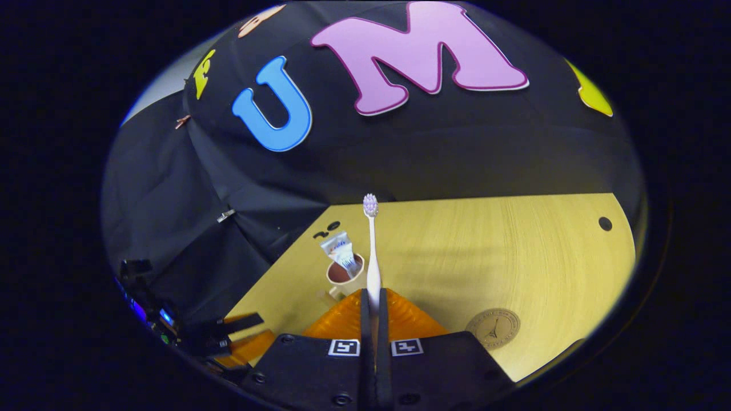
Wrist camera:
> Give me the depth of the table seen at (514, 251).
27.2 cm
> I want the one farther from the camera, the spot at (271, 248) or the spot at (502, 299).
the spot at (271, 248)
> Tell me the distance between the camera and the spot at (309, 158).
54.4 cm
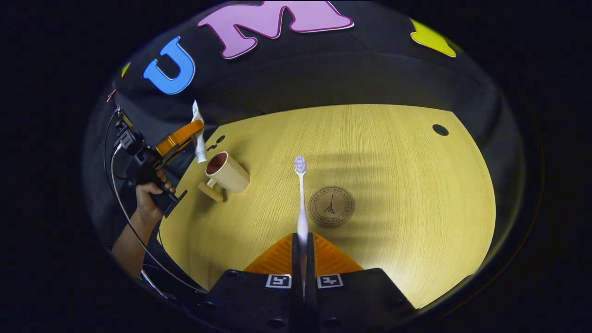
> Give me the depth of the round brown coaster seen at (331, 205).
27.4 cm
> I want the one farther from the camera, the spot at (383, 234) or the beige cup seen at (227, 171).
the beige cup seen at (227, 171)
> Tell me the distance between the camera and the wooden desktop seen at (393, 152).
29.9 cm
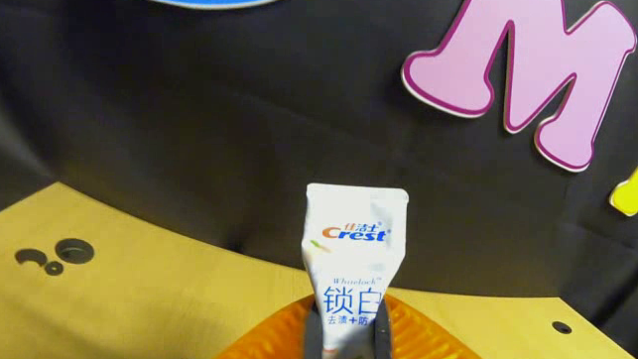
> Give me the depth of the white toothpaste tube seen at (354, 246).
12.5 cm
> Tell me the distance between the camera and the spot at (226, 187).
35.6 cm
